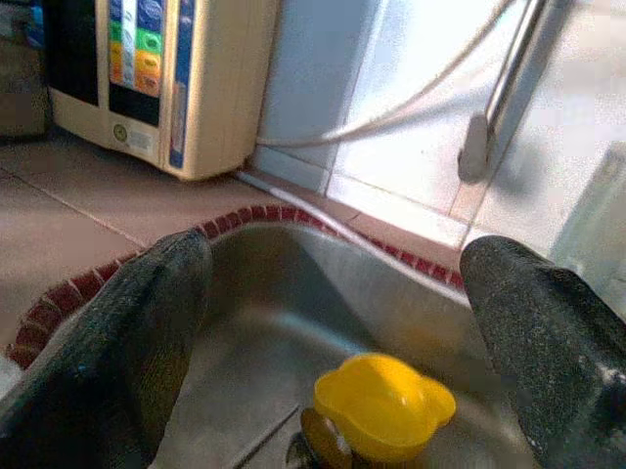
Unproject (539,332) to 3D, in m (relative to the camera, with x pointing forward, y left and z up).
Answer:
(0.070, -0.041, -0.019)

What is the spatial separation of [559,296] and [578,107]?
425 millimetres

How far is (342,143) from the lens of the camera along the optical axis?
51.5 cm

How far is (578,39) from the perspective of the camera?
385 millimetres

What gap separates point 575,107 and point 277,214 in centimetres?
33.8

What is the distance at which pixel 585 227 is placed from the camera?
38.1cm

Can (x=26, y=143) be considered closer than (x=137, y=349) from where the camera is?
No

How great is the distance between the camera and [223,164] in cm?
46.6

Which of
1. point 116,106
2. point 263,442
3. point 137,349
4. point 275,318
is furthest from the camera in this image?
point 275,318

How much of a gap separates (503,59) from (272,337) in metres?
0.409

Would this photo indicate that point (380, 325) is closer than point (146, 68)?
No

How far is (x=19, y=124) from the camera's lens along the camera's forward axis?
443mm

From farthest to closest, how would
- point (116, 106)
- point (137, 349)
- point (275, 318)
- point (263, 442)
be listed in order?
point (275, 318)
point (116, 106)
point (263, 442)
point (137, 349)

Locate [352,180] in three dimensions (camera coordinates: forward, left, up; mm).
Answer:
(526, -53, 64)

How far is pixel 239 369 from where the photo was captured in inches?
17.25

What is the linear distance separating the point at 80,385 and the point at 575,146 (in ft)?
1.590

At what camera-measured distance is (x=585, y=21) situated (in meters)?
0.379

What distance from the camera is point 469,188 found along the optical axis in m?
0.467

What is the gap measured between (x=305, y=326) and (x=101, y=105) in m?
0.351

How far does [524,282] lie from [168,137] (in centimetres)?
40.4

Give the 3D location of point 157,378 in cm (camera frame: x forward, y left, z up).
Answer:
(6.8, 2.7, -2.6)

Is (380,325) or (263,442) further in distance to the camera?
(380,325)

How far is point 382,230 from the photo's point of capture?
496 millimetres
